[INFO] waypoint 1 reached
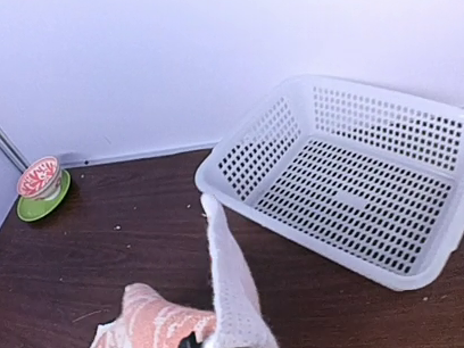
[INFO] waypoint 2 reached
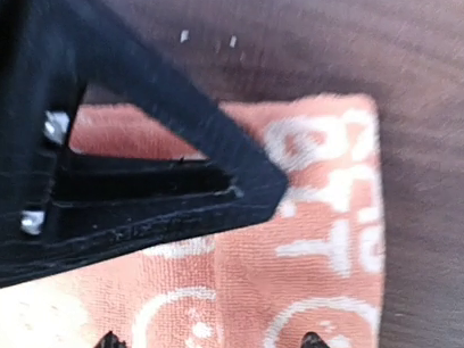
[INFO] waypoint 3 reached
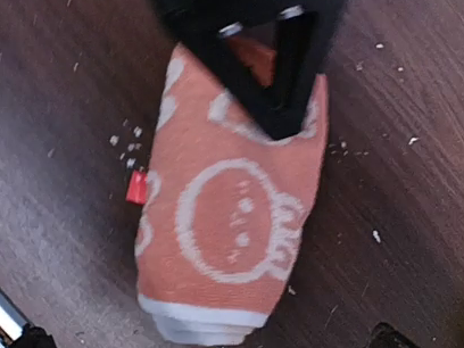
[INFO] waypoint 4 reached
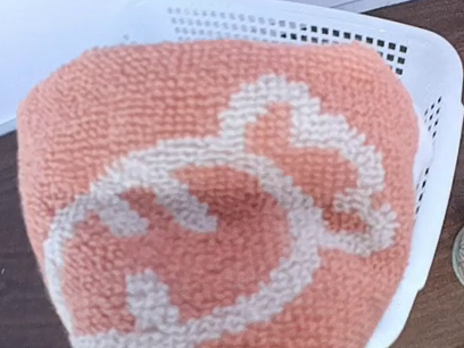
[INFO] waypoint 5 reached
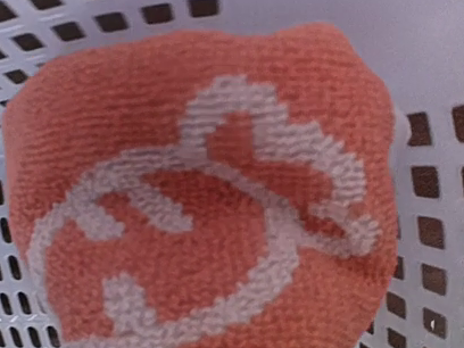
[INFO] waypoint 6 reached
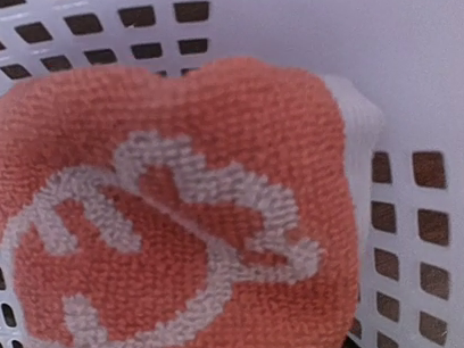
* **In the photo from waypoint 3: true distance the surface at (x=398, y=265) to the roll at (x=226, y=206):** 148 millimeters
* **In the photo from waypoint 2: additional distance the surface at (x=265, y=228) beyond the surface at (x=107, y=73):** 57 millimeters
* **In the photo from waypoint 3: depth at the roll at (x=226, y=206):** 151 millimeters
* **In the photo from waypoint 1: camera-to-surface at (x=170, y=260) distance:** 583 millimeters
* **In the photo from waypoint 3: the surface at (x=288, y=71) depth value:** 149 millimeters
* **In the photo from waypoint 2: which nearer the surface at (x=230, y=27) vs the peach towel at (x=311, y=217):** the peach towel at (x=311, y=217)
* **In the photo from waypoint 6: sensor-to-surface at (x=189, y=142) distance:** 54 millimeters
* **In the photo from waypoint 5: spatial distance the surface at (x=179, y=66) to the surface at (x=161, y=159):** 15 millimeters
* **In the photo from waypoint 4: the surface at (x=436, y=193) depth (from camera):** 252 millimeters
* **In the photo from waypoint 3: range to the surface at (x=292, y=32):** 141 millimeters
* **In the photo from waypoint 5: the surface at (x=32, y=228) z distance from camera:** 62 millimeters
